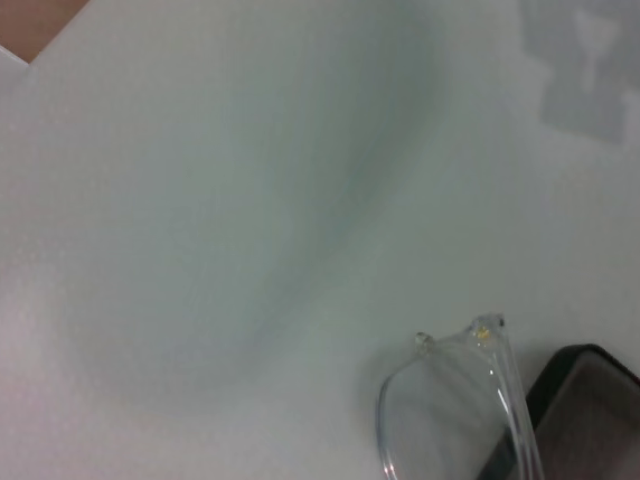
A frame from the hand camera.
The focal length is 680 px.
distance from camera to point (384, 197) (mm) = 235
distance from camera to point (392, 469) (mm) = 222
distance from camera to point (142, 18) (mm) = 221
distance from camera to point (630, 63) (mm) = 270
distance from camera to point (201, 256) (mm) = 216
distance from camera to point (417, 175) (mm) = 239
